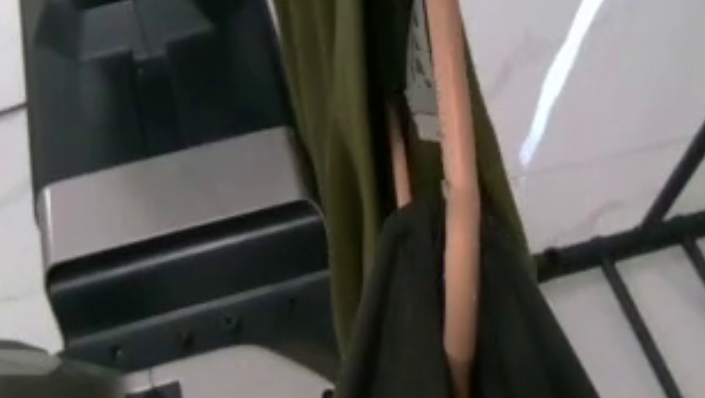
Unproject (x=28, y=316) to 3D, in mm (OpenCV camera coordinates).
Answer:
(-454, 165, 1042)

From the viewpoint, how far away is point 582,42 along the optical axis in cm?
138.7

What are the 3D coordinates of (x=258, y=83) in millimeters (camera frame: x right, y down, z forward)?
(-55, -66, 436)

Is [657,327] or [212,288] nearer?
[212,288]

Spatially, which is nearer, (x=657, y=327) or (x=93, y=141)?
(x=93, y=141)

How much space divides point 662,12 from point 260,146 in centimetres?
124.7

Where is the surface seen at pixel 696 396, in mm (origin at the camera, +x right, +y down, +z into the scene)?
(489, 280, 1025)

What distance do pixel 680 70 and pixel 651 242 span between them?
39.6 cm

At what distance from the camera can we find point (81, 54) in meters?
0.448

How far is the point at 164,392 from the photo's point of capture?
356 mm

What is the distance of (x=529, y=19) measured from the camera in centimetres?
141.8

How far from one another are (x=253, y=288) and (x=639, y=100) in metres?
1.102

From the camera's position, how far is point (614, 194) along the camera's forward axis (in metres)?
1.211

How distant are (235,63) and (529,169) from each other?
0.871 m

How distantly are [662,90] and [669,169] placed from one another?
169 mm

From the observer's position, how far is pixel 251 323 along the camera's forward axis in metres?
0.387

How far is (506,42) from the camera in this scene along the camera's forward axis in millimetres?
1385

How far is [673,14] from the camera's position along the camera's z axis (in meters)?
1.427

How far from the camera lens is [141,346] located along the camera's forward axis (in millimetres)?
383

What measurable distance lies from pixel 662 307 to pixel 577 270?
0.137 metres
